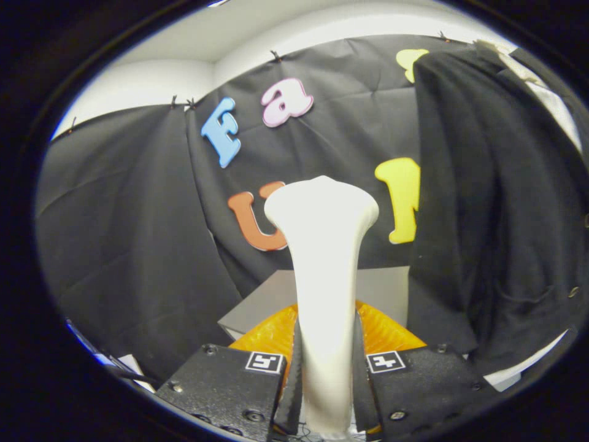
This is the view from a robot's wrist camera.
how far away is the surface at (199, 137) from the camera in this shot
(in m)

0.828 m

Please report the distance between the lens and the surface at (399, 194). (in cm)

53.7 cm

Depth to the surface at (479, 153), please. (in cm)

12.8 cm

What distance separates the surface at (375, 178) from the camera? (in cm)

56.0 cm

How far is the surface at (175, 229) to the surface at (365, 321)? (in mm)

861 mm

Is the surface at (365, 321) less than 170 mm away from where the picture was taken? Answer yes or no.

yes

